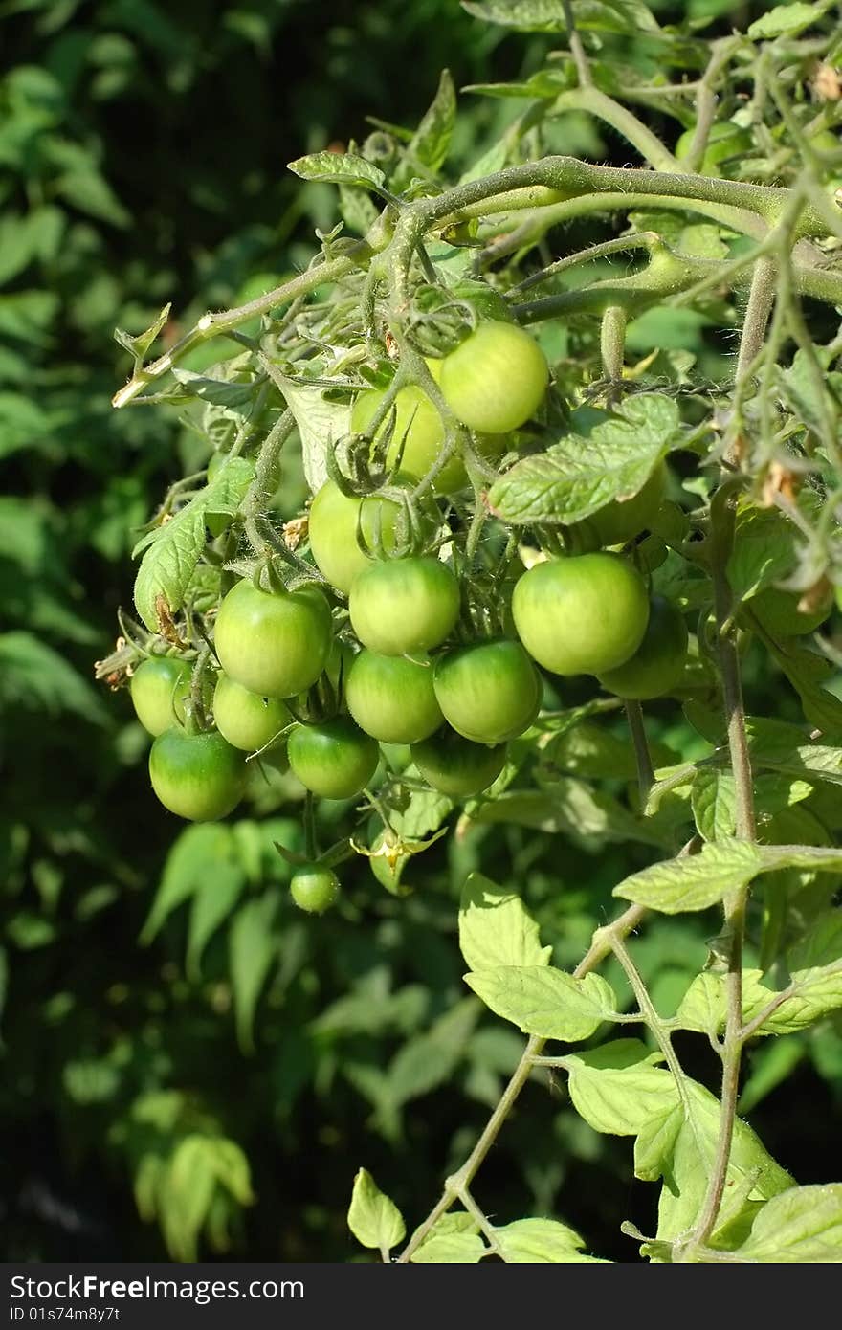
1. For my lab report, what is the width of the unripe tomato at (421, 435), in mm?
38 mm.
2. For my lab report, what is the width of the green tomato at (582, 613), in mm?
33 mm.
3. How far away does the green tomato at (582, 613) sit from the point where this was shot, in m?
0.491 m.
